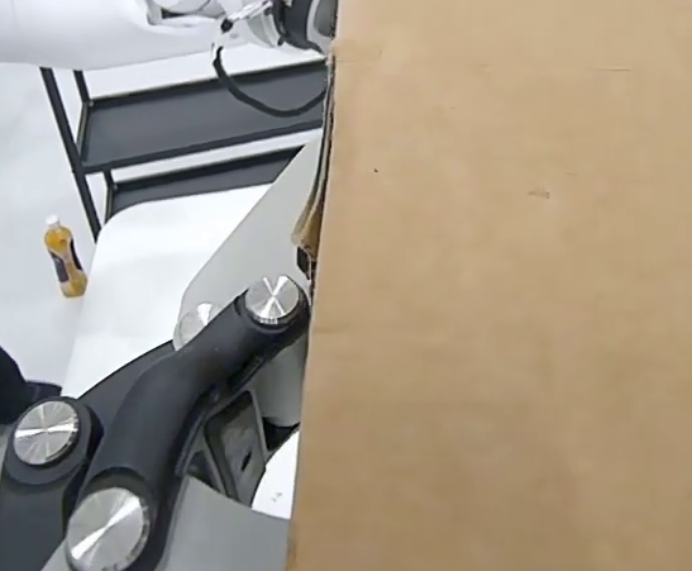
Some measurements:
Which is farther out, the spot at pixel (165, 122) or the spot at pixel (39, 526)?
spot at pixel (165, 122)
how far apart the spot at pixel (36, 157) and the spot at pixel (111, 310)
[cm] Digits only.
180.4
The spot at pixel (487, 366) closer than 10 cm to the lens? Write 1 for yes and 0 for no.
1
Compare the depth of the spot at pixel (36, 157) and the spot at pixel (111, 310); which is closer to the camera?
spot at pixel (111, 310)
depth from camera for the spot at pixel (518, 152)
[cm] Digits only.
7.8
